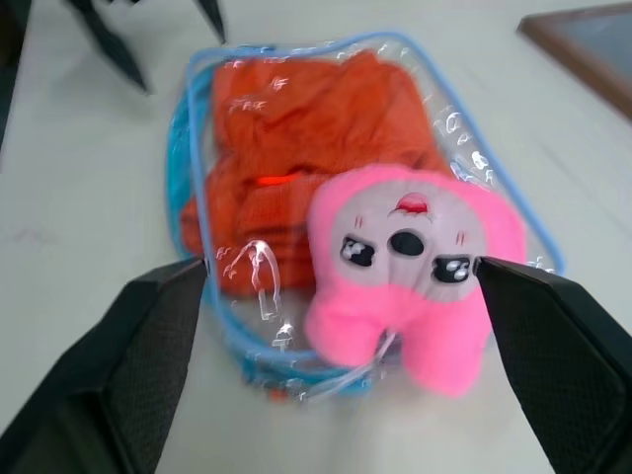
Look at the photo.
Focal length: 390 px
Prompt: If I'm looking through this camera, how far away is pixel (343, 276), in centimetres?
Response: 15.8 centimetres.

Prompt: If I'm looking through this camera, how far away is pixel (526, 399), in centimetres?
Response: 7.9 centimetres.

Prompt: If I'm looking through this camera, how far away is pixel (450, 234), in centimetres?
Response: 15.1 centimetres.

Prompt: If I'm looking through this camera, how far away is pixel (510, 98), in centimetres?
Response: 35.2 centimetres.

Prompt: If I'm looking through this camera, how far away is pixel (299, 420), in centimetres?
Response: 17.7 centimetres.

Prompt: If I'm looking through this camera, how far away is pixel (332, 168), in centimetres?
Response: 23.1 centimetres.

